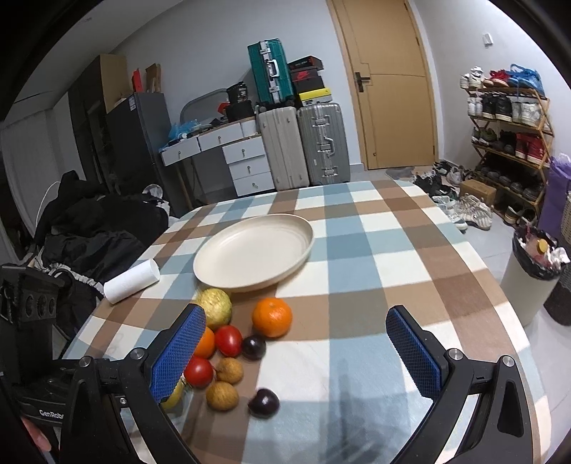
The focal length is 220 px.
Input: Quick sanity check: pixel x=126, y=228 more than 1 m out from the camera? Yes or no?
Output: No.
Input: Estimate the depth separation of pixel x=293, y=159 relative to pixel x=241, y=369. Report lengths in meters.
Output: The gap is 1.495 m.
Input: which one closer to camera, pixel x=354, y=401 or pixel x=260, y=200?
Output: pixel x=354, y=401
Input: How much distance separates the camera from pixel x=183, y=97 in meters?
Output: Maybe 1.706 m.
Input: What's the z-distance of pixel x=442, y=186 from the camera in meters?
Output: It's roughly 1.273 m from the lens.
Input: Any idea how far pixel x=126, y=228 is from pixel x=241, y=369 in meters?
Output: It comes to 0.740 m.
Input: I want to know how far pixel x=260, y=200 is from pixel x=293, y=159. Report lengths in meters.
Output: Best guess: 1.228 m.
